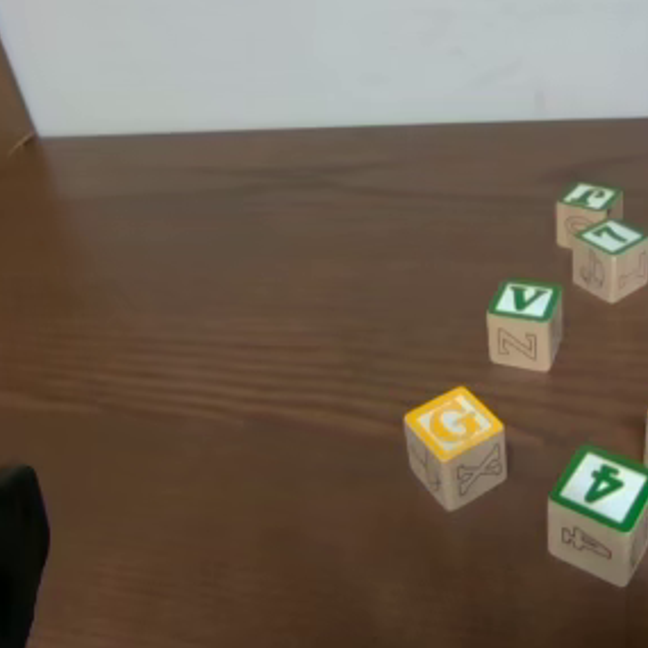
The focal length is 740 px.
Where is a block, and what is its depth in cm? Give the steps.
Location: (603, 496)
Edge pixels: (577, 567), (625, 459)
Size in pixels = sqrt((625 - 577)^2 + (567 - 459)^2) = 118 px
Real size: about 4.2 cm
Distance = focal length * real size / size in pixels = 740 * 4.2 / 118 = 26.3 cm
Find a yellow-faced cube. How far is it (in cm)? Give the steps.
Location: (451, 426)
Edge pixels: (434, 401), (481, 495)
Size in pixels = sqrt((481 - 434)^2 + (495 - 401)^2) = 105 px
Real size: about 4.1 cm
Distance = focal length * real size / size in pixels = 740 * 4.1 / 105 = 28.9 cm
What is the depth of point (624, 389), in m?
0.337
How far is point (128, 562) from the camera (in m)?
0.290
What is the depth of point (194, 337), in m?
0.412
